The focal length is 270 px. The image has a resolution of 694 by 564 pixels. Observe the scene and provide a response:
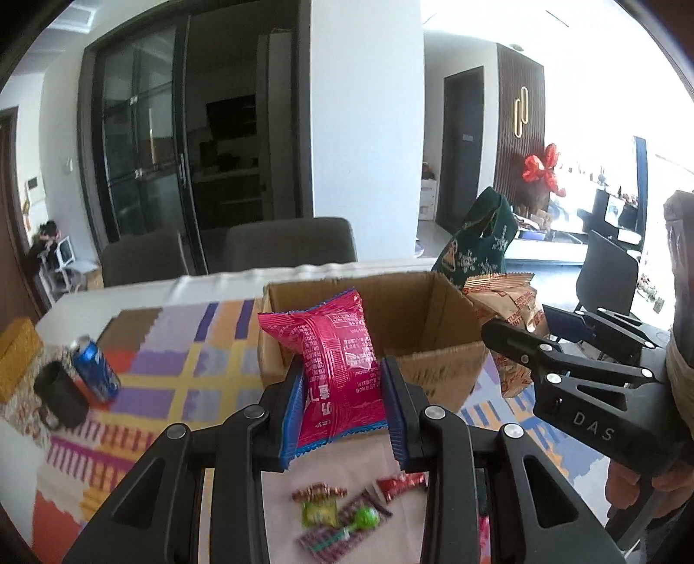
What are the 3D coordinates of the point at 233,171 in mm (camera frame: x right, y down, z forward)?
(-1383, -1547, 2883)

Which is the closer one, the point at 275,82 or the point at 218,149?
the point at 275,82

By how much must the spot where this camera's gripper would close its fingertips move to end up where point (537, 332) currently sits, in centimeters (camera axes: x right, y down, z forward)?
(12.4, -1.1, 0.6)

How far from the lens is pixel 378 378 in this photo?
112 mm

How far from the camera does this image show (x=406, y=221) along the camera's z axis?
1.494 m

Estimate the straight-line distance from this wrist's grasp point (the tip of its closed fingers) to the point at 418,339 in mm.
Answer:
312

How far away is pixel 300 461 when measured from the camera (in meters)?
0.275

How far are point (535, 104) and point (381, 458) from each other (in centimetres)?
308.7

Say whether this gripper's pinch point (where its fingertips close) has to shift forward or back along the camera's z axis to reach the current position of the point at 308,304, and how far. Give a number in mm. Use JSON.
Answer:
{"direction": "forward", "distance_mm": 215}

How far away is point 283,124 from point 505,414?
5.196 feet

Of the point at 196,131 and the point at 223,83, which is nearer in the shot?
the point at 223,83

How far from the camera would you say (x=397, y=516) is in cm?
21.1

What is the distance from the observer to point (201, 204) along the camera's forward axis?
9.849 ft

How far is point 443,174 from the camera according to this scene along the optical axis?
3.183 metres

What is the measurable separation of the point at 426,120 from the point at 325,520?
426.9 cm

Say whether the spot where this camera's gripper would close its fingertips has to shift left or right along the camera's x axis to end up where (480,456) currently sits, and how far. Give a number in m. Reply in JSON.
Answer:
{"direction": "right", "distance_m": 0.040}

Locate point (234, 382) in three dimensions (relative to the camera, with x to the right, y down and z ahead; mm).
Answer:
(-171, 136, 376)

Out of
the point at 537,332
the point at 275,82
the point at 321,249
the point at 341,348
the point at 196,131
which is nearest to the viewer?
the point at 341,348

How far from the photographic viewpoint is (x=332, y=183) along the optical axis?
4.323 ft

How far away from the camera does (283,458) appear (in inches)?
2.39

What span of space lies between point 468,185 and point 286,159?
2.392 meters

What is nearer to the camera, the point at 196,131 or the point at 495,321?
the point at 495,321

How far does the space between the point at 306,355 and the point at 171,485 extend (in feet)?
0.247

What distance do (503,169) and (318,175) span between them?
193.9 cm

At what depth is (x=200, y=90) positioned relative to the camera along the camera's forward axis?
7.423ft

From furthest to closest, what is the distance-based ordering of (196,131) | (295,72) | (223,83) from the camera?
(196,131) → (223,83) → (295,72)

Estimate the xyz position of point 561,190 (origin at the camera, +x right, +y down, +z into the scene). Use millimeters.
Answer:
(2091, -1010, 1782)
